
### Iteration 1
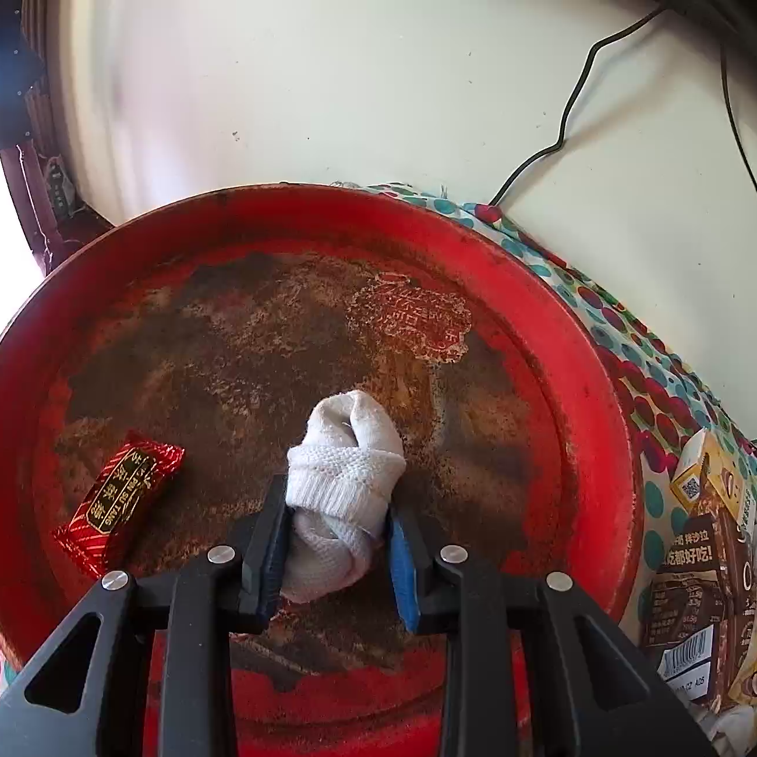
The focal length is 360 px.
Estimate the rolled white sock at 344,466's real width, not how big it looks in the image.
About 3.1 centimeters

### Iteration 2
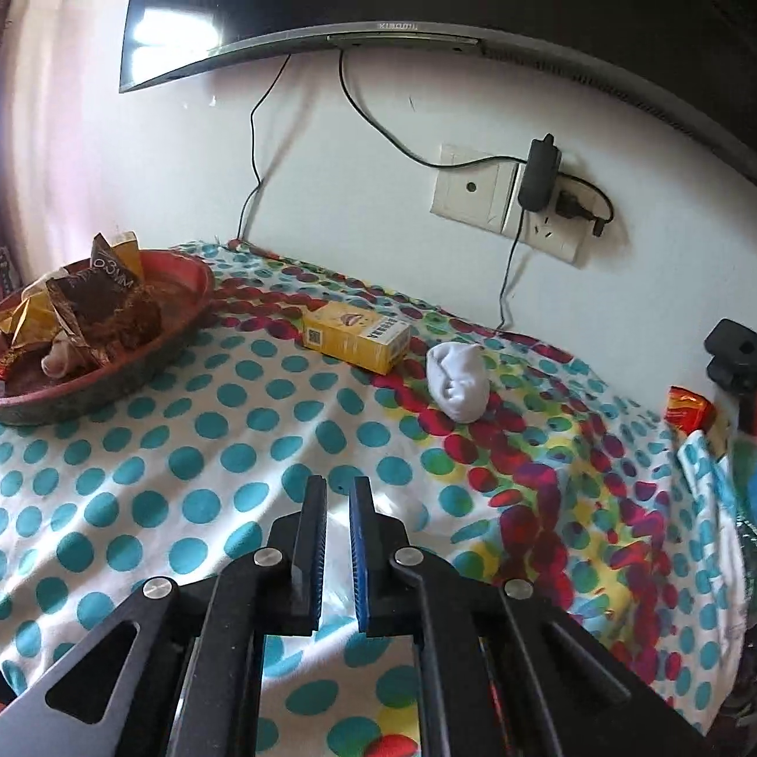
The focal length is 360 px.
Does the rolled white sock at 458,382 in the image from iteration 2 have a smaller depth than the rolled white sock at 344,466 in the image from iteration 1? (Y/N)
N

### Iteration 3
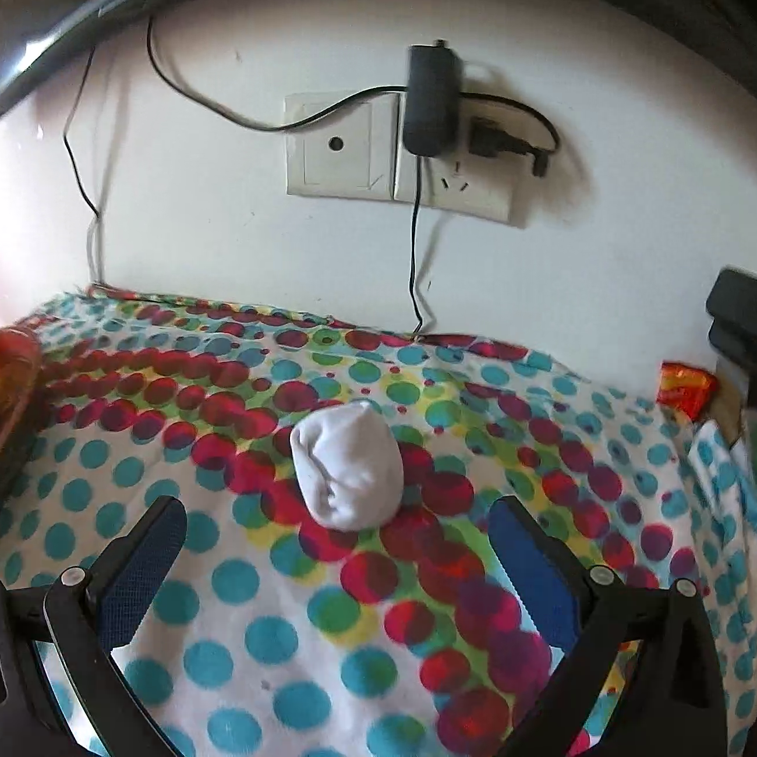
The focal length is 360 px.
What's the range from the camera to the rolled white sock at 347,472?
About 15.9 centimeters
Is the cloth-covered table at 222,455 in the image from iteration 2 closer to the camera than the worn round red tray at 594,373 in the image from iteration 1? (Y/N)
N
